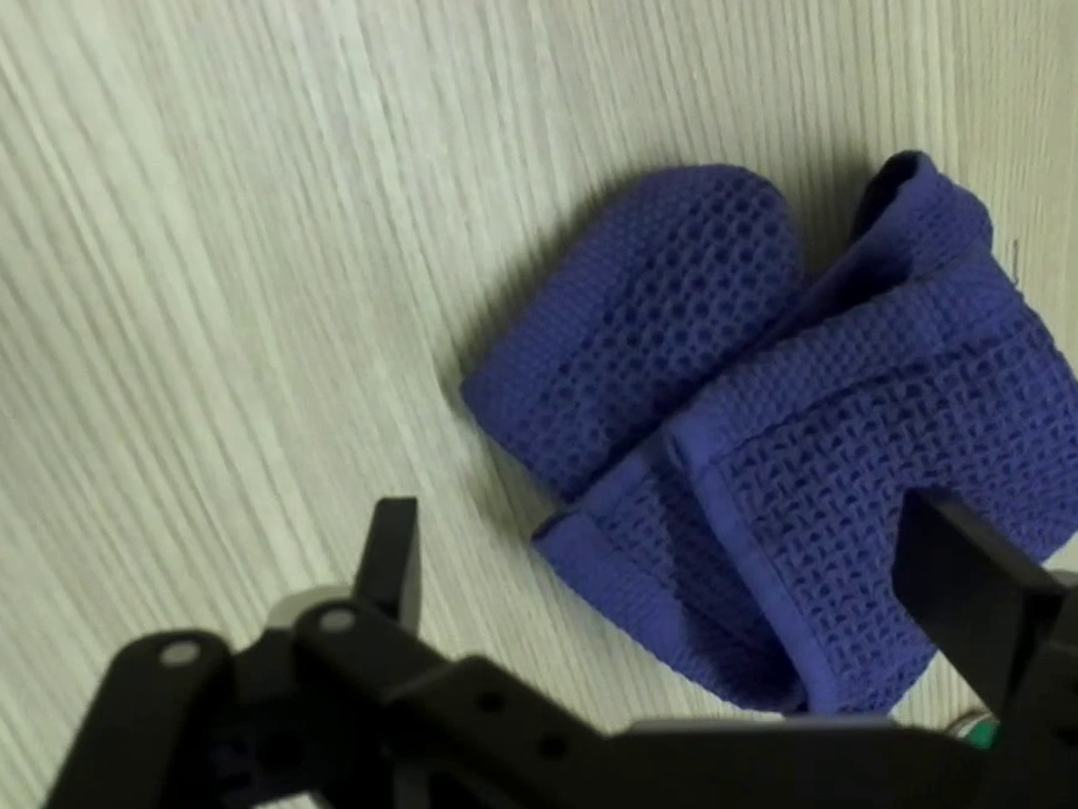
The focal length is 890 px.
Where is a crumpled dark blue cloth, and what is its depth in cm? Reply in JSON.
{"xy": [800, 452], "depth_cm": 20.4}
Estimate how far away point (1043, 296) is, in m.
0.316
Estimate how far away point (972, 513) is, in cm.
14.3
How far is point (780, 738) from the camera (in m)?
0.091
